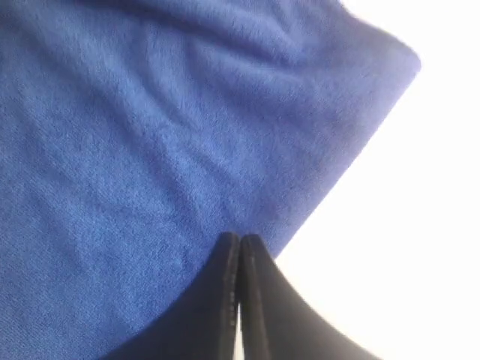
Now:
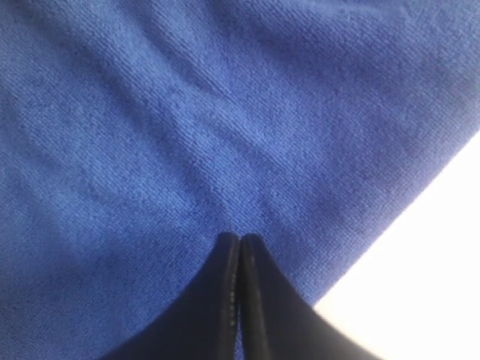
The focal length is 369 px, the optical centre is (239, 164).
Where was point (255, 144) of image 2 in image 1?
[218, 165]
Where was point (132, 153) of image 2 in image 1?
[128, 171]
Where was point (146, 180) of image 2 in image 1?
[138, 192]
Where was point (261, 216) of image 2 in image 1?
[222, 217]
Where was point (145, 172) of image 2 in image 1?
[138, 186]
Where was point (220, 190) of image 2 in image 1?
[194, 199]
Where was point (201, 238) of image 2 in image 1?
[178, 235]
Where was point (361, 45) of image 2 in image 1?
[289, 100]
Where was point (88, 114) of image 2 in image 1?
[96, 141]
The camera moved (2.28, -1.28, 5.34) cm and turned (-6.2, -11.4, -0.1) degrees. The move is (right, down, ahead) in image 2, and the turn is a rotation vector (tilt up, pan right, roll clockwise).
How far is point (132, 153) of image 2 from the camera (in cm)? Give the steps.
Match in image 1: (128, 171)
Lens distortion: small
With the camera's turn undone = (128, 171) rotated by (6.2, 11.4, 0.1) degrees = (204, 131)
Shift in x = 204 − 132 = 72 px
Pixels from centre = 204 − 239 = -35 px
Depth = (focal length × move right − pixels from centre × move ahead) / shift = (369 × 2.28 − (-35) × 5.34) / 72 = (841.32 − (-186.9)) / 72 = 1028.22 / 72 = 14.3 cm
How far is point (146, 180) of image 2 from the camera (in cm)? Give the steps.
Match in image 1: (138, 192)
Lens distortion: small
With the camera's turn undone = (138, 192) rotated by (6.2, 11.4, 0.1) degrees = (214, 152)
Shift in x = 214 − 146 = 68 px
Pixels from centre = 214 − 239 = -25 px
Depth = (focal length × move right − pixels from centre × move ahead) / shift = (369 × 2.28 − (-25) × 5.34) / 68 = (841.32 − (-133.5)) / 68 = 974.82 / 68 = 14.3 cm
